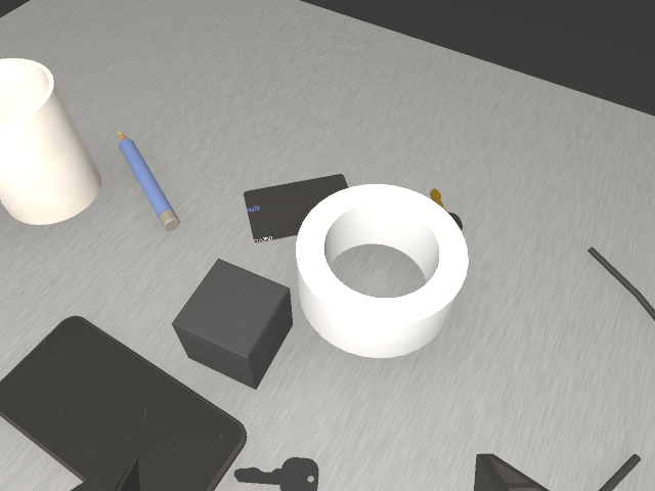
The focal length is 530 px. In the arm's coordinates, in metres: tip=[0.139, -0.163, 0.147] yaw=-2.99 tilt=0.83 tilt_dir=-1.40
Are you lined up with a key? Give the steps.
Key: at (285, 476)
Where the gripper would land, going straight down: below the image
Gap right in the image ≈ -0.017 m
Gap up in the image ≈ 0.035 m
Image right, in the arm's axes = (cos(yaw), sin(yaw)) = (cos(-2.99), sin(-2.99)) = (-0.989, -0.151)
Image up, in the arm's axes = (-sin(yaw), cos(yaw)) = (0.151, -0.989)
Move = gap right × image right + gap up × image up = -0.017 × (-0.989, -0.151) + 0.035 × (0.151, -0.989) = (0.022, -0.032) m
Target = tip + move = (0.139, -0.163) + (0.022, -0.032) = (0.161, -0.195) m
Distance to move = √(0.022² + (-0.032)²) = 0.039 m
Lined up (within 0.02 m)? 0.039 ≥ 0.02, so no
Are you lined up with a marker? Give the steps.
Marker: at (148, 183)
Where the gripper would land, going straight down: below the image
Gap right in the image ≈ -0.132 m
Gap up in the image ≈ 0.255 m
Image right, in the arm's axes = (cos(yaw), sin(yaw)) = (cos(-2.99), sin(-2.99)) = (-0.989, -0.151)
Image up, in the arm's axes = (-sin(yaw), cos(yaw)) = (0.151, -0.989)
Move = gap right × image right + gap up × image up = -0.132 × (-0.989, -0.151) + 0.255 × (0.151, -0.989) = (0.169, -0.232) m
Target = tip + move = (0.139, -0.163) + (0.169, -0.232) = (0.308, -0.395) m
Distance to move = √(0.169² + (-0.232)²) = 0.287 m
Lined up (within 0.02 m)? 0.287 ≥ 0.02, so no
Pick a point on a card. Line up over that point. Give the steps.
Card: at (287, 206)
Where the gripper would land, going straight down: below the image
Gap right in the image ≈ -0.022 m
Gap up in the image ≈ 0.241 m
Image right, in the arm's axes = (cos(yaw), sin(yaw)) = (cos(-2.99), sin(-2.99)) = (-0.989, -0.151)
Image up, in the arm's axes = (-sin(yaw), cos(yaw)) = (0.151, -0.989)
Move = gap right × image right + gap up × image up = -0.022 × (-0.989, -0.151) + 0.241 × (0.151, -0.989) = (0.058, -0.235) m
Target = tip + move = (0.139, -0.163) + (0.058, -0.235) = (0.197, -0.398) m
Distance to move = √(0.058² + (-0.235)²) = 0.242 m
Lined up before moving (within 0.02 m)? 0.242 ≥ 0.02, so no
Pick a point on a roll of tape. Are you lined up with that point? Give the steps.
Roll of tape: at (395, 229)
Where the gripper would land, going straight down: below the image
Gap right in the image ≈ 0.060 m
Gap up in the image ≈ 0.200 m
Image right, in the arm's axes = (cos(yaw), sin(yaw)) = (cos(-2.99), sin(-2.99)) = (-0.989, -0.151)
Image up, in the arm's axes = (-sin(yaw), cos(yaw)) = (0.151, -0.989)
Move = gap right × image right + gap up × image up = 0.060 × (-0.989, -0.151) + 0.200 × (0.151, -0.989) = (-0.029, -0.207) m
Target = tip + move = (0.139, -0.163) + (-0.029, -0.207) = (0.110, -0.370) m
Distance to move = √((-0.029)² + (-0.207)²) = 0.209 m
Lined up (within 0.02 m)? 0.209 ≥ 0.02, so no
